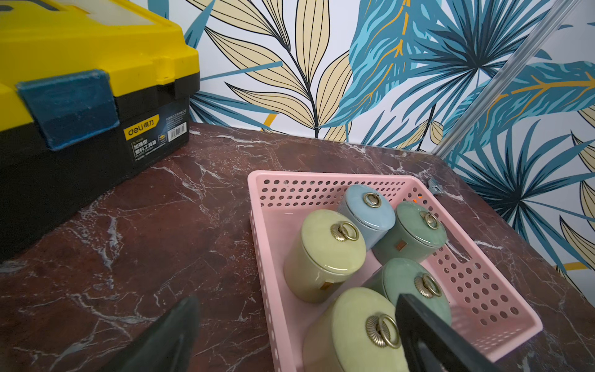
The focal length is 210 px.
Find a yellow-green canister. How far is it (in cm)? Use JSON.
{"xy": [325, 257], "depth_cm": 22.0}
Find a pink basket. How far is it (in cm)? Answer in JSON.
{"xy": [496, 321], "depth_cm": 29.6}
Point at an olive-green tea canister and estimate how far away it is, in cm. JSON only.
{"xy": [401, 276], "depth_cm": 23.1}
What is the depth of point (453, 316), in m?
0.33
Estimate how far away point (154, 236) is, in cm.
26.9
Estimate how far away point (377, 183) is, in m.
0.39
